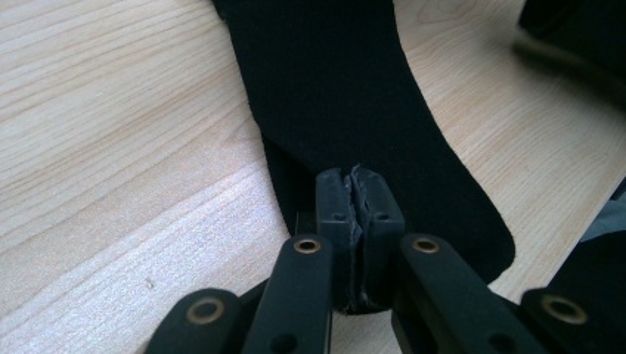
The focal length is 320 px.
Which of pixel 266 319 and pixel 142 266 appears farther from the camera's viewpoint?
pixel 142 266

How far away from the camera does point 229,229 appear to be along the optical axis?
11.9 centimetres

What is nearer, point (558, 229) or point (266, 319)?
point (266, 319)

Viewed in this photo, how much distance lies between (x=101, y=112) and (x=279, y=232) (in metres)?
0.087

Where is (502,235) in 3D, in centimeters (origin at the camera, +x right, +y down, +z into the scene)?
(7.1, 2.2, 12.0)

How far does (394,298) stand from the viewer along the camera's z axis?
0.078 m

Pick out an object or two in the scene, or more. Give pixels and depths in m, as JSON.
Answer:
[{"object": "sock", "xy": [332, 95], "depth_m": 0.142}]

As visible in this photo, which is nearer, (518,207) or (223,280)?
(223,280)

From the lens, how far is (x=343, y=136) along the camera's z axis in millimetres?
130

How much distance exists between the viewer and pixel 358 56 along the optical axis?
16.0 centimetres

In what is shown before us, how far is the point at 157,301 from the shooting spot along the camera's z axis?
106 mm

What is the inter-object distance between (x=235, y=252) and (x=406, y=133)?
8.6 centimetres

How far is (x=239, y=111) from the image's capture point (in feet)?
0.456

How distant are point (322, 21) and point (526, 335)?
15.8cm

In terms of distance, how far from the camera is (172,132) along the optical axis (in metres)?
0.131

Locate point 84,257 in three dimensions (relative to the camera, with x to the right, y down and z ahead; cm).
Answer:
(-7.7, 2.7, 10.7)

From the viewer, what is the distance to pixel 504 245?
117 millimetres

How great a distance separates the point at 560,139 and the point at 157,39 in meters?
0.205
